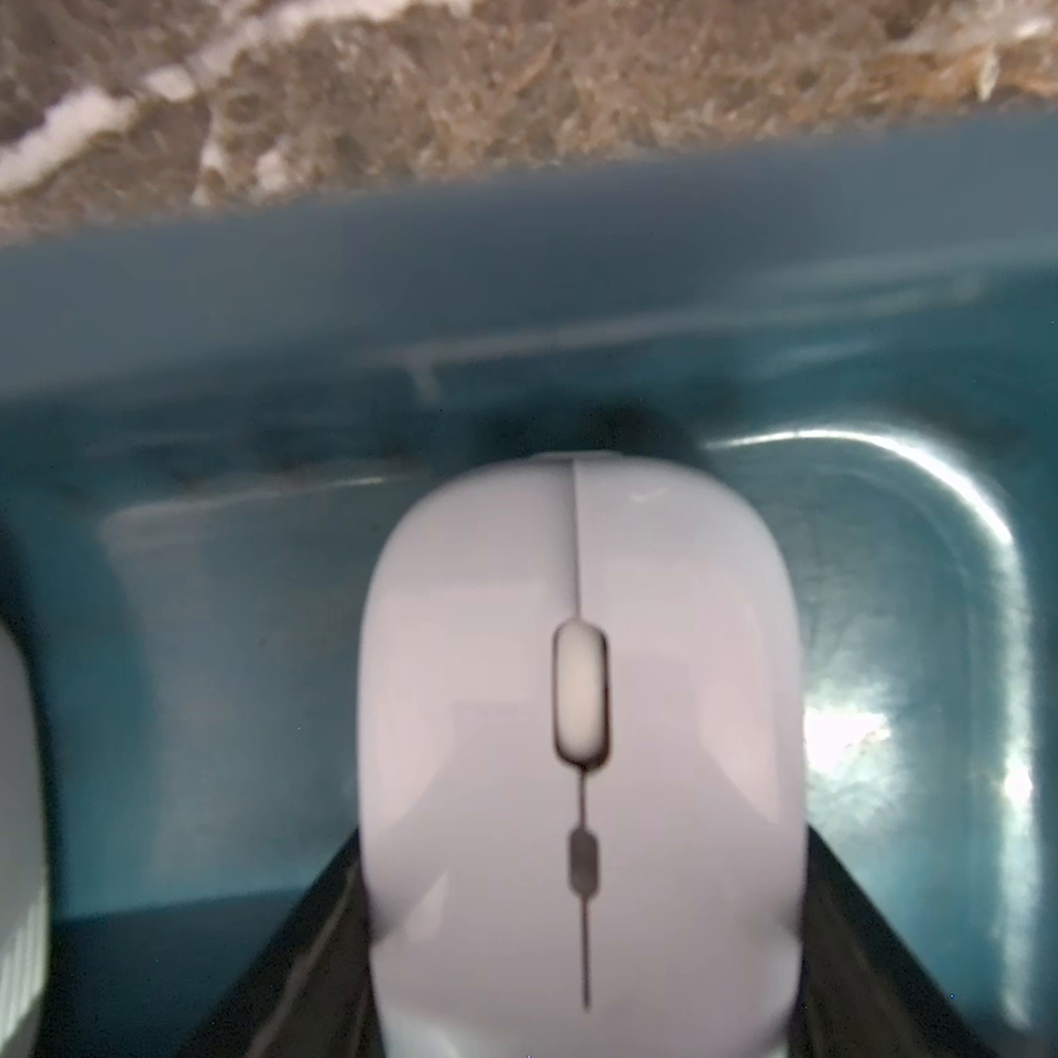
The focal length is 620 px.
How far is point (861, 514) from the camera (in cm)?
9.1
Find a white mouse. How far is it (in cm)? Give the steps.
Position in the image: (584, 819)
Opposite edges: (358, 756), (802, 756)
Span in pixels = 802 - 358 = 444 px
Real span ≈ 5.3 cm
Distance from the camera = focal length × real span / span in pixels = 620 × 5.3 / 444 = 7.4 cm
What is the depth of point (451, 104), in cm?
8.0
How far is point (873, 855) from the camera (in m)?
0.102
